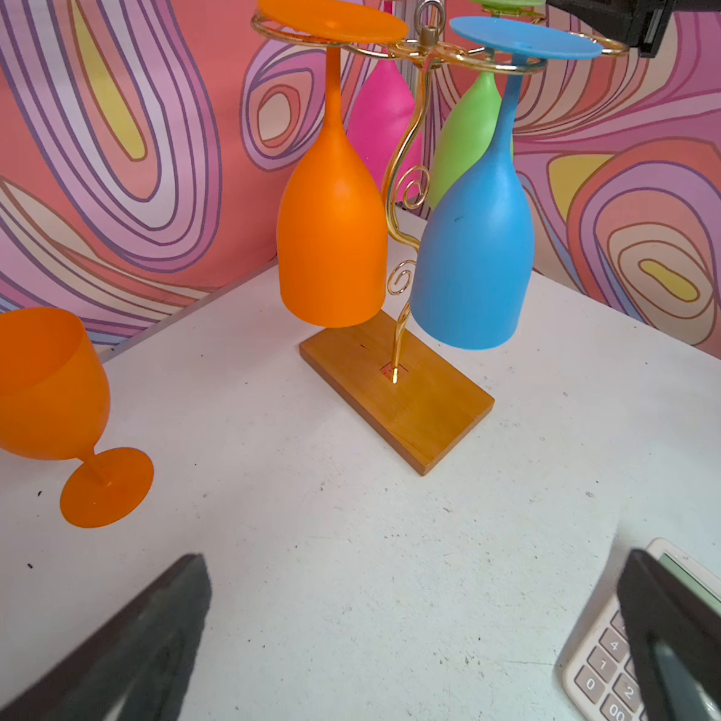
<question>Straight-line distance, gripper fingertips to the calculator seen at x=601, y=686 in centimeters? Answer in JSON.</question>
<answer>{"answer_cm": 31.7}</answer>
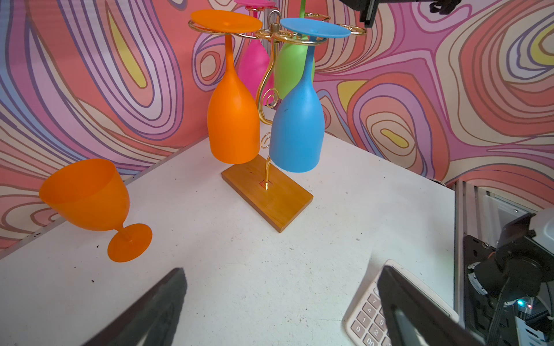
<question>Straight-line distance, gripper fingertips to the calculator seen at x=366, y=323 in centimeters? Answer in JSON.</question>
<answer>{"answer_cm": 31.3}</answer>
